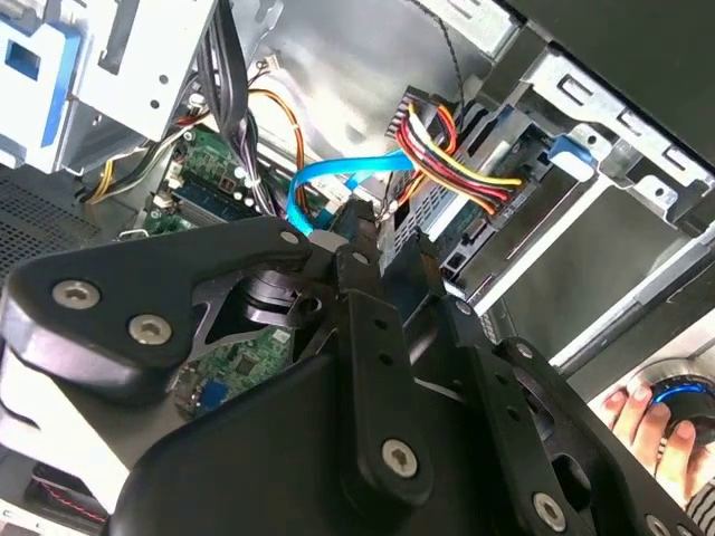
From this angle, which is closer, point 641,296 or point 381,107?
point 641,296

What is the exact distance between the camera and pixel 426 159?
0.178m

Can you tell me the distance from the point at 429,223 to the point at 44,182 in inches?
11.63

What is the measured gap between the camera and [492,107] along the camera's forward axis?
0.147 metres

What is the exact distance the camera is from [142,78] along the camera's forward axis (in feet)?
0.517

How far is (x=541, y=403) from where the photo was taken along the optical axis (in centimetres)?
10.4

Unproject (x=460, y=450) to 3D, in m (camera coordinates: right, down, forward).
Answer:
(0.019, 0.033, 0.078)

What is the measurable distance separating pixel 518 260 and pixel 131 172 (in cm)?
28.1

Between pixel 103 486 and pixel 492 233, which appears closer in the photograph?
pixel 103 486

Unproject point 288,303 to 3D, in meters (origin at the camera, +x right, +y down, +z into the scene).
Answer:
(-0.017, 0.009, 0.113)

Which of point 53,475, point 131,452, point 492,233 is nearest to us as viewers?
point 131,452

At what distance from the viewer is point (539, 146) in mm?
170

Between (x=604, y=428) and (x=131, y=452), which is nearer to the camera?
(x=131, y=452)

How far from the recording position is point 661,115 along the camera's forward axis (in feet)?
0.462

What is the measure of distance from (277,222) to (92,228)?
0.871 feet

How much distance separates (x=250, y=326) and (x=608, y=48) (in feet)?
0.434

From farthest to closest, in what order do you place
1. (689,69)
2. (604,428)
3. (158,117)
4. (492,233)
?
(492,233) > (158,117) > (689,69) > (604,428)

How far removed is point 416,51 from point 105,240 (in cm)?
25.4

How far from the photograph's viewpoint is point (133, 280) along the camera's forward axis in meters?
0.075

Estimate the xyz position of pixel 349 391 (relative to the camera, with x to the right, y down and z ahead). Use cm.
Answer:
(-0.1, 2.1, 7.3)

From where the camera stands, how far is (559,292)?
260 millimetres

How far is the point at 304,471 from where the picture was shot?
0.061 meters
